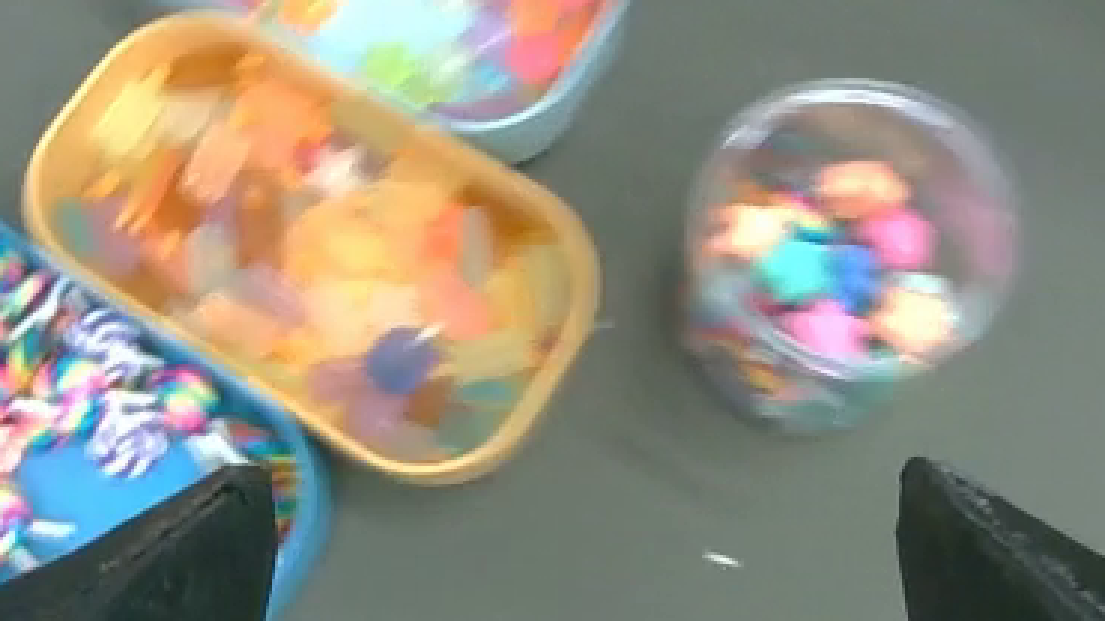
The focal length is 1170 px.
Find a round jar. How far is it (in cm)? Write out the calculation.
Pixel: (706, 264)
Edge pixels: (684, 339), (990, 141)
Size in the image = √((990 − 684)² + (339 − 141)²) = 364 px
Actual size ≈ 11.4 cm
Distance from the camera = focal length × actual size / size in the image = 1170 × 11.4 / 364 = 36.6 cm
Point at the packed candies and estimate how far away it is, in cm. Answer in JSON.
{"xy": [828, 264], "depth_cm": 35.8}
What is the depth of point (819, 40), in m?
0.43
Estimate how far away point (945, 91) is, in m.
0.43
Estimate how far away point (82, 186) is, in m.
0.40
